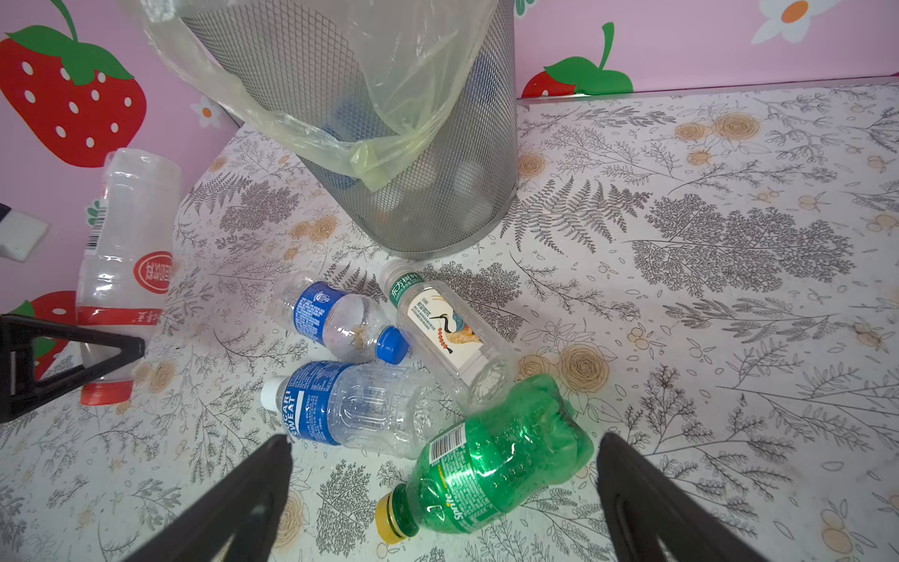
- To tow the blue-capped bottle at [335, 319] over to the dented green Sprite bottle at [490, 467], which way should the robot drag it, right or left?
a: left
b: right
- b
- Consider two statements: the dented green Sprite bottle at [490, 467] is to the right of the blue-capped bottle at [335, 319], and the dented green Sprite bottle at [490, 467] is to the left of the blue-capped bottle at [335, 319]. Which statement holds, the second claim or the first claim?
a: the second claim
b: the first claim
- b
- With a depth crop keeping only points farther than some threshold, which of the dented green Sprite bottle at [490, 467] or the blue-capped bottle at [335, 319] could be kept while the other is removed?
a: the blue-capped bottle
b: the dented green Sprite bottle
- a
